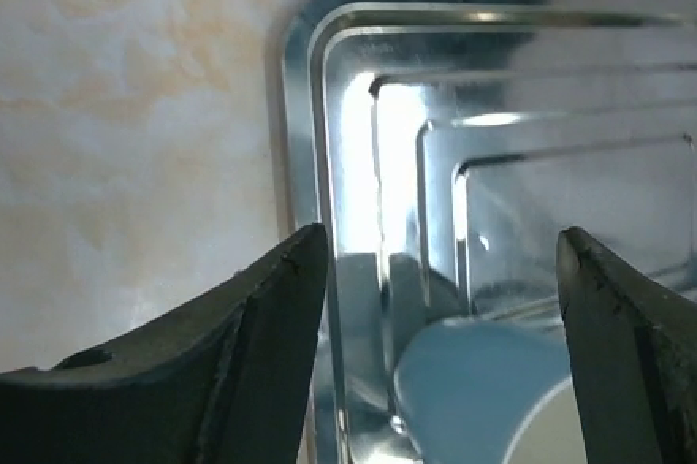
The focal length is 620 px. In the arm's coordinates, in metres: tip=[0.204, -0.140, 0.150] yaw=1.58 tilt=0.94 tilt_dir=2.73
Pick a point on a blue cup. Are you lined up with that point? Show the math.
Blue cup: pixel (485, 395)
Spot straight below the gripper: (295, 196)
Error right in the picture ≈ 0.052 m
Error up in the picture ≈ -0.072 m
Picture right, in the arm's axes = (cos(yaw), sin(yaw)) = (cos(1.58), sin(1.58)) = (-0.009, 1.000)
Picture up, in the arm's axes = (-sin(yaw), cos(yaw)) = (-1.000, -0.009)
Move = error right × picture right + error up × picture up = 0.052 × (-0.009, 1.000) + (-0.072) × (-1.000, -0.009) = (0.072, 0.053) m
Goal = tip + move = (0.204, -0.140) + (0.072, 0.053) = (0.276, -0.087) m
Length of the move = √(0.072² + 0.053²) = 0.089 m
Lined up (within 0.02 m)? 0.089 ≥ 0.02, so no
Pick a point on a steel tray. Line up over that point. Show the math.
Steel tray: pixel (468, 122)
Spot straight below the gripper: (295, 196)
Error right in the picture ≈ 0.089 m
Error up in the picture ≈ 0.032 m
Picture right, in the arm's axes = (cos(yaw), sin(yaw)) = (cos(1.58), sin(1.58)) = (-0.009, 1.000)
Picture up, in the arm's axes = (-sin(yaw), cos(yaw)) = (-1.000, -0.009)
Move = error right × picture right + error up × picture up = 0.089 × (-0.009, 1.000) + 0.032 × (-1.000, -0.009) = (-0.033, 0.089) m
Goal = tip + move = (0.204, -0.140) + (-0.033, 0.089) = (0.171, -0.051) m
Length of the move = √((-0.033)² + 0.089²) = 0.095 m
Lined up to begin with (within 0.02 m)? 0.095 ≥ 0.02, so no
